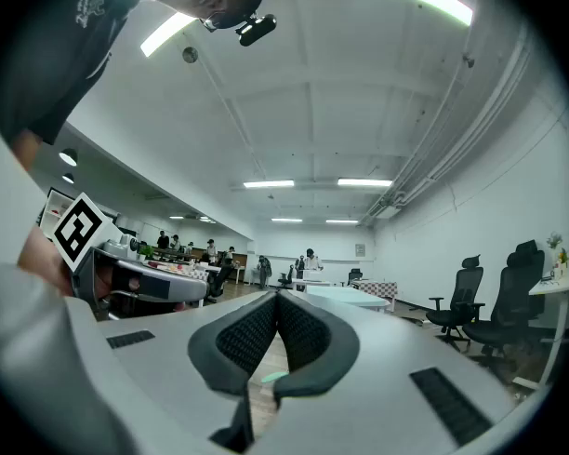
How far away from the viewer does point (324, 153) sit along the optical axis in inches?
119.89

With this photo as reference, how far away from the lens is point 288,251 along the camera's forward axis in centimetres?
627.0

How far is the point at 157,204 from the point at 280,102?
677.5 cm

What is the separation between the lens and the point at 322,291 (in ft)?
6.00

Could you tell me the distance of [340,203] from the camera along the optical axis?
496.1 centimetres

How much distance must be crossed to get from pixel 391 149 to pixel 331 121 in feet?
5.27

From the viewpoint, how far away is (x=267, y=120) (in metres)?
2.37

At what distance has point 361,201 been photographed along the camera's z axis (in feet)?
15.16

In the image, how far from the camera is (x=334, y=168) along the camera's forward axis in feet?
11.51

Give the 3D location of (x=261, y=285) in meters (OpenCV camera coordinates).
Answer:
(-0.920, 2.368, 5.472)

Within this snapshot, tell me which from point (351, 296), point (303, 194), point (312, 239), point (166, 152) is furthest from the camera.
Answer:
point (312, 239)

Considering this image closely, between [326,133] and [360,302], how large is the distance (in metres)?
3.05

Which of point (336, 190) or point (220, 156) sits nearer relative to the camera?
point (220, 156)

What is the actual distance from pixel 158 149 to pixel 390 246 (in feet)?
23.31

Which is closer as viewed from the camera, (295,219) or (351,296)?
(351,296)

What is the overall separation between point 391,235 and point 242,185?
5553mm

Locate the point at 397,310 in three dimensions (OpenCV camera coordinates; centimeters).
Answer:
(288.5, 214.0, 274.9)

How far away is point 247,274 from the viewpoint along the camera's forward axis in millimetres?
6120

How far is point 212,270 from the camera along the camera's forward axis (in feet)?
11.04

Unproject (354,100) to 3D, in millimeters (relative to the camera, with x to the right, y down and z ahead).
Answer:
(1276, -2229, 1798)

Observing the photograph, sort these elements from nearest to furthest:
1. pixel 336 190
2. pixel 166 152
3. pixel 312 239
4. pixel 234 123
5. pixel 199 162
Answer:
pixel 234 123 → pixel 166 152 → pixel 199 162 → pixel 336 190 → pixel 312 239

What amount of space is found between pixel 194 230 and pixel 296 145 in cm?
617.5
